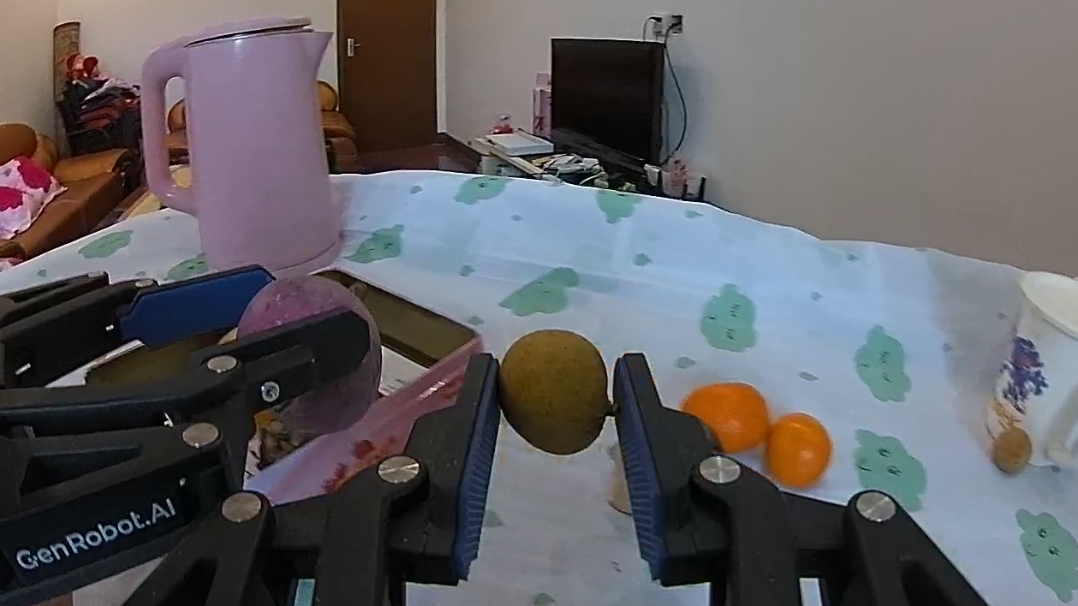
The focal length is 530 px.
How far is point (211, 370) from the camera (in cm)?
9.2
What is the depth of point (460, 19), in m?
3.83
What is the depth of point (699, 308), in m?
0.38
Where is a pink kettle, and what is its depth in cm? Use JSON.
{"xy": [258, 194], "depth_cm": 39.3}
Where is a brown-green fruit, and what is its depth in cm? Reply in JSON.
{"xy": [553, 376], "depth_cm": 10.8}
